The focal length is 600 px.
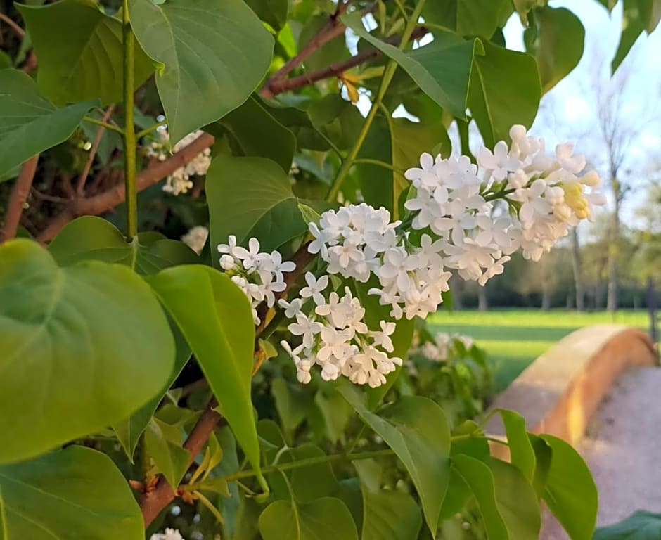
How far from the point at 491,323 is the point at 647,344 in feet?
2.39

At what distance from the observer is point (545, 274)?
5.82 feet

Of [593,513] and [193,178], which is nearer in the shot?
[593,513]

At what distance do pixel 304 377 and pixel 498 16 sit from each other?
25 cm

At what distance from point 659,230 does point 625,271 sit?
173 mm

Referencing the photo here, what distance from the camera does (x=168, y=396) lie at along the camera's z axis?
370mm

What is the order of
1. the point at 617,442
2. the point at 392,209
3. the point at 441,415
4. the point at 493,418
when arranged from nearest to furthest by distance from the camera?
the point at 441,415 → the point at 392,209 → the point at 493,418 → the point at 617,442

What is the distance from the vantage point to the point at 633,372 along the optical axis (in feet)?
6.39

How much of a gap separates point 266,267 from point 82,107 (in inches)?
3.6

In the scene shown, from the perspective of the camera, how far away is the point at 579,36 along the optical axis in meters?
0.36

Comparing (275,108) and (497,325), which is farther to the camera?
(497,325)

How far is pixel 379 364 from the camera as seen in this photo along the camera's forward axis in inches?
9.0

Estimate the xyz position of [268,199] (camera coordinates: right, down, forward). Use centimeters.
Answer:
(-3, -3, 25)

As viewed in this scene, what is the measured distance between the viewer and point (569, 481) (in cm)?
31

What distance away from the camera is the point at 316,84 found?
653mm

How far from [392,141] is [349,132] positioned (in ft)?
0.13

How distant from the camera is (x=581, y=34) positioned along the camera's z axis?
14.4 inches

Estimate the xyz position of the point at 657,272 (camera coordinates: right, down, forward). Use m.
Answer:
(1.17, 0.01, 2.15)

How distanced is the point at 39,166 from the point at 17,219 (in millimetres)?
239

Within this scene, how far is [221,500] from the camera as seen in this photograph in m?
0.33

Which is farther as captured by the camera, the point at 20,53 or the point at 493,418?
the point at 493,418

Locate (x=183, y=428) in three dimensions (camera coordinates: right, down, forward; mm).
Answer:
(-91, 99, 373)

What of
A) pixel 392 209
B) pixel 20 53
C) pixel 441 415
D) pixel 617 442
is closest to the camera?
pixel 441 415
